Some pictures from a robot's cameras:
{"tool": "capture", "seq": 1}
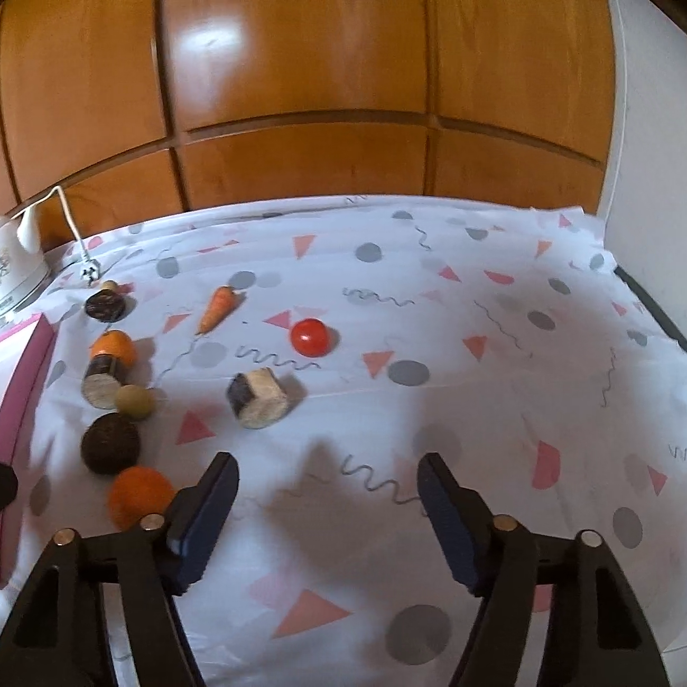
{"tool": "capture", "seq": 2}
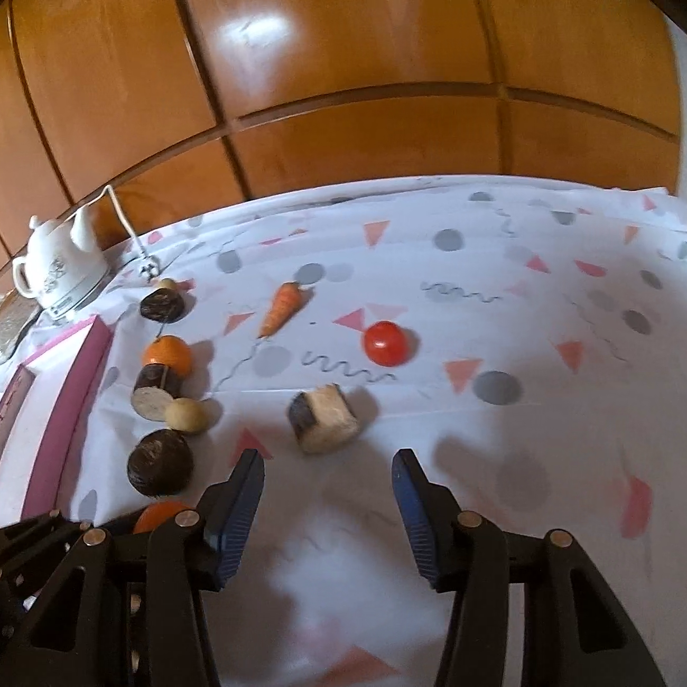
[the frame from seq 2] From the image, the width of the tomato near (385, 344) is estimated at 30 mm.
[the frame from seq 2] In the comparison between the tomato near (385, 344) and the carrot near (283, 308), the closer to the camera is the tomato.
